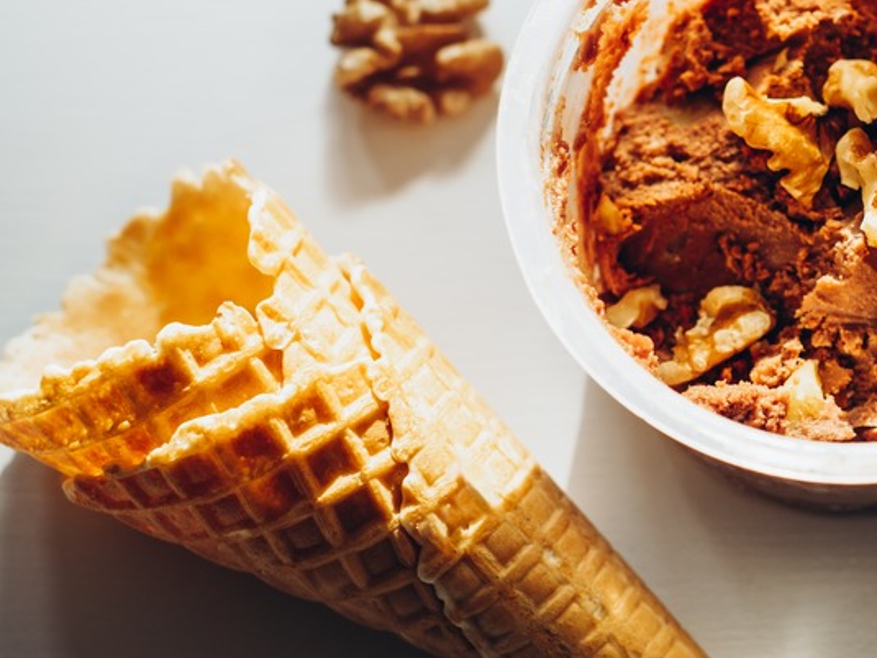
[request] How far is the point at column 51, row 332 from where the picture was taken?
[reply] about 12.7 inches
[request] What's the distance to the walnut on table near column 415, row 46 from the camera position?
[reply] about 13.6 inches
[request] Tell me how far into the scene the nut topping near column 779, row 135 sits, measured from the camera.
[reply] about 12.0 inches
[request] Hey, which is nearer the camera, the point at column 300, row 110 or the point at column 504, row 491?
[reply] the point at column 504, row 491
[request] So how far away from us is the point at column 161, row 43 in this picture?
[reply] about 13.9 inches
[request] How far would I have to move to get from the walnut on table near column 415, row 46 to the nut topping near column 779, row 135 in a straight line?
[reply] about 2.8 inches
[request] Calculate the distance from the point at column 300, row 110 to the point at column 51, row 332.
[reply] about 2.2 inches
